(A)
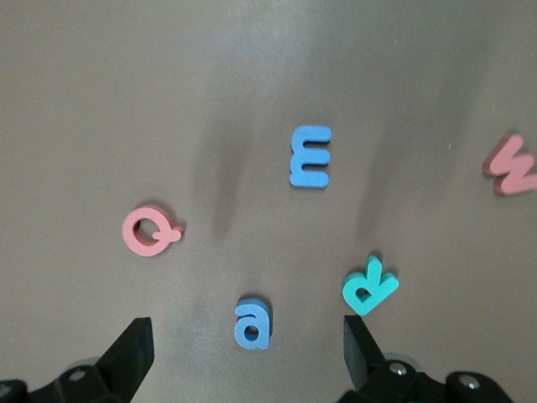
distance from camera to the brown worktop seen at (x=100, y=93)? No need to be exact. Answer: 204 mm, roughly.
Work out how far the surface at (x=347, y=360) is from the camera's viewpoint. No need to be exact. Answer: That's 141 mm.
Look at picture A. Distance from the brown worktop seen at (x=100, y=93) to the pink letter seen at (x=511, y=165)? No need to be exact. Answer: About 258 mm.
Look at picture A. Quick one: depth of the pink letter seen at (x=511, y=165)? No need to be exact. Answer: About 194 mm from the camera.
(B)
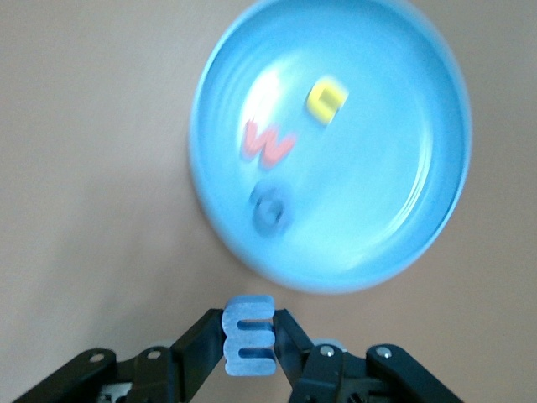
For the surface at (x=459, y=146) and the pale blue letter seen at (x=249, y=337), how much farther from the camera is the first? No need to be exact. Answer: Roughly 94 mm farther from the camera.
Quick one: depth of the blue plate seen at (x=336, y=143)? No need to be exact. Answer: Its depth is about 230 mm.
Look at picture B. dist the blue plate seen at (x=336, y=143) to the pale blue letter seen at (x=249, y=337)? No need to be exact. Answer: Close to 145 mm.
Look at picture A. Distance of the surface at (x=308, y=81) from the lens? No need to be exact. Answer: 198 mm.
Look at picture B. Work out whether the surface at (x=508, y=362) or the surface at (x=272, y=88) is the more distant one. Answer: The surface at (x=508, y=362).
